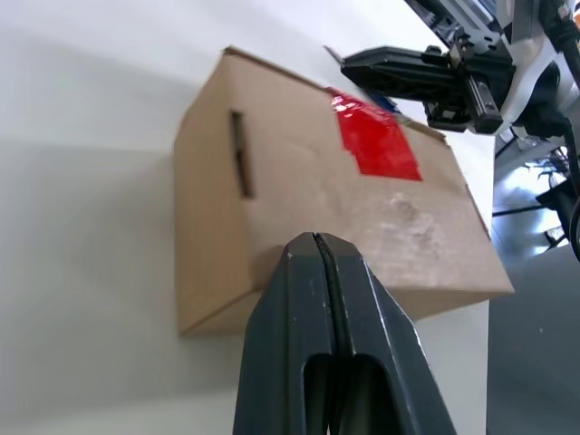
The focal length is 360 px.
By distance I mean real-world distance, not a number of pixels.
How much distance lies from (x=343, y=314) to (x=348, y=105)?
0.383ft

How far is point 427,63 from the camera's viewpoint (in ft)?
0.730

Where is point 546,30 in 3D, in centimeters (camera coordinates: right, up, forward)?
(14.1, 10.3, 19.3)

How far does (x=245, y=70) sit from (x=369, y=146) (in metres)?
0.059

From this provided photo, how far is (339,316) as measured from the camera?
0.062m

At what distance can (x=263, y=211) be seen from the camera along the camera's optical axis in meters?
0.101

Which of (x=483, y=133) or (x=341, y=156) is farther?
(x=483, y=133)

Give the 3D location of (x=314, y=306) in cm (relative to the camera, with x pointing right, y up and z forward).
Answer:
(0.4, -1.6, 6.2)

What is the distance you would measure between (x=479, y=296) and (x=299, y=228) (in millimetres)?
101

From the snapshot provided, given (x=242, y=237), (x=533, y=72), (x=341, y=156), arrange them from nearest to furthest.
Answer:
(x=242, y=237) < (x=341, y=156) < (x=533, y=72)

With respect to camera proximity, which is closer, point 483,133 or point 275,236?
point 275,236

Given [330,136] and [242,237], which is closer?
[242,237]

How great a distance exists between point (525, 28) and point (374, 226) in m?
0.166

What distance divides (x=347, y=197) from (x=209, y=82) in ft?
0.220

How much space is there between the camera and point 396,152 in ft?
0.524

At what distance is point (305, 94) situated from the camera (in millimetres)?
142

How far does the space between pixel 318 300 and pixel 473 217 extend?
0.139 m

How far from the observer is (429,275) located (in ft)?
0.427

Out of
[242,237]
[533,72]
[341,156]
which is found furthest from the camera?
[533,72]

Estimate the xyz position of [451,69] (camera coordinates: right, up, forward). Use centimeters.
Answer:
(10.2, 9.3, 22.1)

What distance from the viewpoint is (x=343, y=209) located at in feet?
0.398

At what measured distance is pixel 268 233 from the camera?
0.099 metres

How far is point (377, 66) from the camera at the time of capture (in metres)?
0.218
